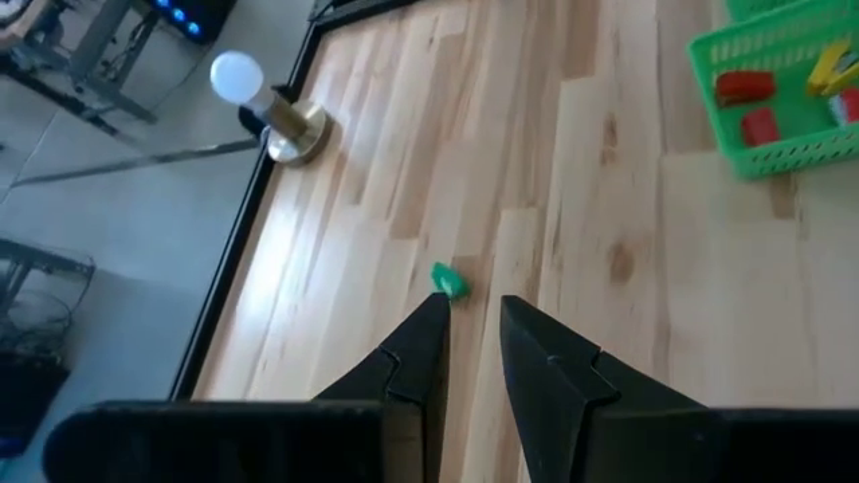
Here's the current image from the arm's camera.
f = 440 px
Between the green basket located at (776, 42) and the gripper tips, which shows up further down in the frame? the gripper tips
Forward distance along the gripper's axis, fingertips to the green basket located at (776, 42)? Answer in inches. 10.3
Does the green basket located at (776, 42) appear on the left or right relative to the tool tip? right
